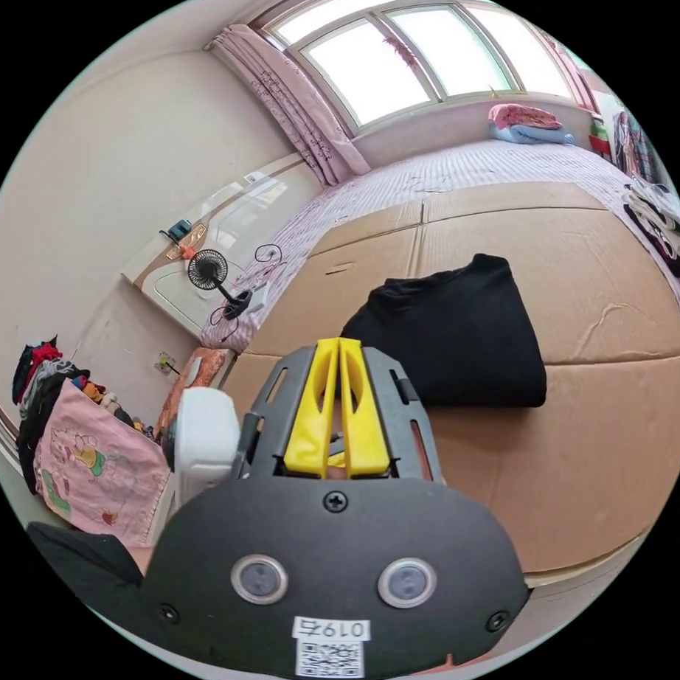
the spot at pixel (452, 302) depth value (millimetres) = 284
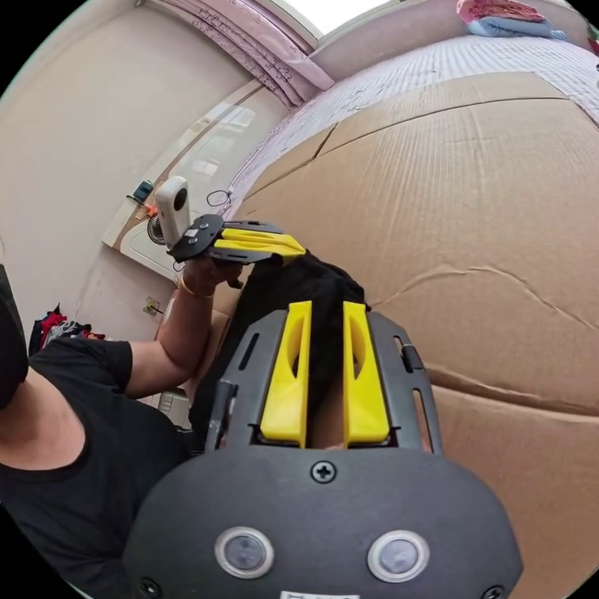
the spot at pixel (363, 459) depth value (millimetres) = 43
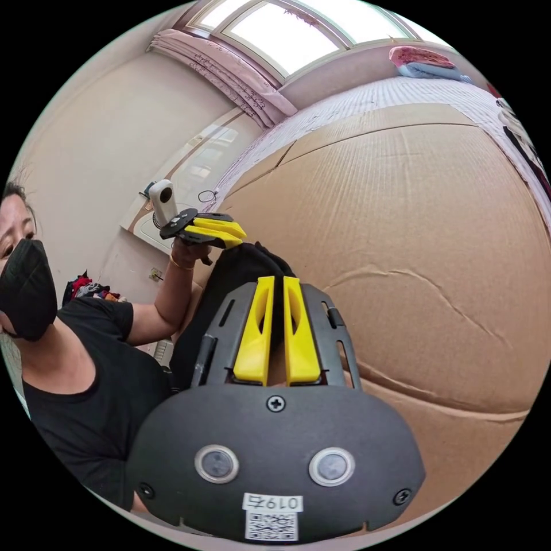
the spot at pixel (288, 158) depth value (millimetres) = 499
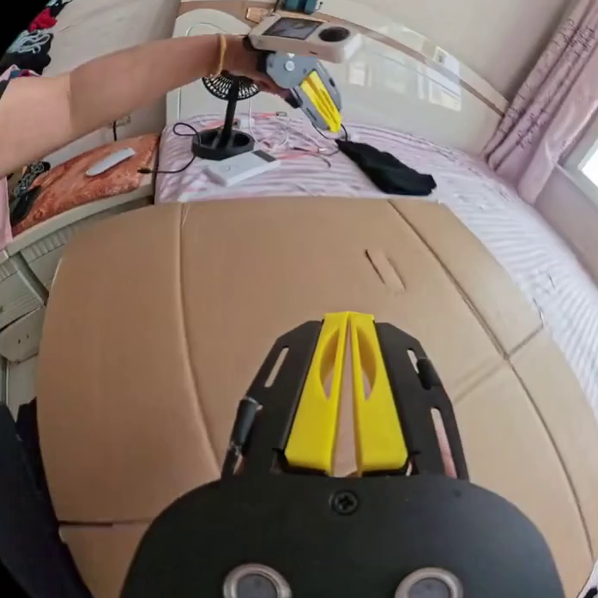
the spot at pixel (521, 380) depth value (millimetres) = 297
